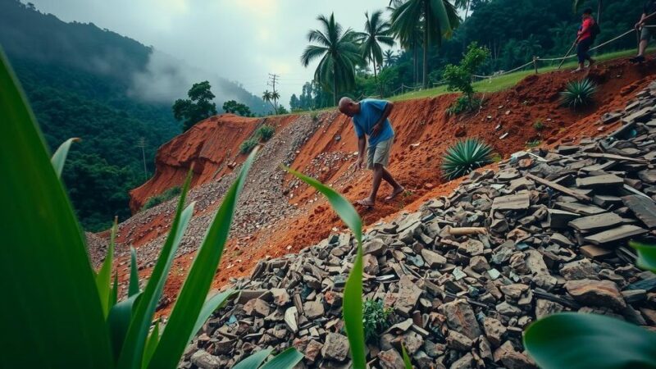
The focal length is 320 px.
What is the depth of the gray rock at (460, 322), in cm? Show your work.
Edges: (454, 300), (473, 339)
Real size ≈ 29.2 cm
Size in the image = √((473 − 454)² + (339 − 300)²) = 43 px
Depth = focal length × real size / size in the image = 320 × 29.2 / 43 = 217.3 cm
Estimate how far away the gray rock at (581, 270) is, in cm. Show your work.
Edges: (559, 271), (598, 269)
Real size ≈ 27.2 cm
Size in the image = √((598 − 559)² + (271 − 269)²) = 39 px
Depth = focal length × real size / size in the image = 320 × 27.2 / 39 = 223.2 cm
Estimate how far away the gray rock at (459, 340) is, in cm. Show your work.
Edges: (446, 337), (472, 346)
Real size ≈ 17.3 cm
Size in the image = √((472 − 446)² + (346 − 337)²) = 28 px
Depth = focal length × real size / size in the image = 320 × 17.3 / 28 = 197.7 cm
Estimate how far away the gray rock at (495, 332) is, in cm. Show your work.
Edges: (494, 318), (494, 347)
Real size ≈ 18.1 cm
Size in the image = 347 − 318 = 29 px
Depth = focal length × real size / size in the image = 320 × 18.1 / 29 = 199.7 cm
